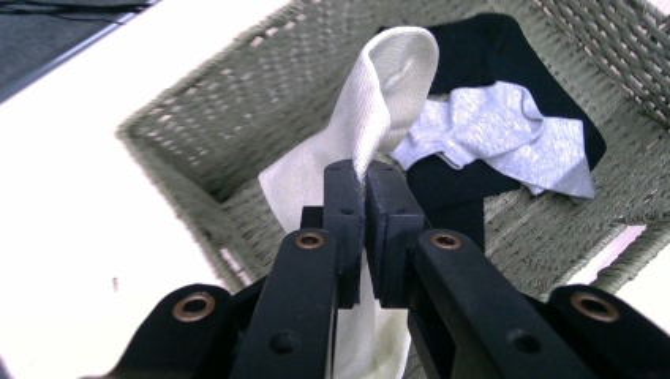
viewer distance to the black garment at pixel <508, 54> = 330 mm
the grey sock at pixel <508, 133> / the basket at pixel <206, 119> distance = 249 mm
Euclidean the cream sock at pixel <372, 133>–the black garment at pixel <508, 54> = 291 mm
the cream sock at pixel <372, 133> z-depth = 110 mm
the spot at pixel <214, 73>–the spot at pixel <583, 41> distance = 348 mm
3D distance between the spot at pixel <536, 89> and the spot at pixel <244, 114> = 273 mm
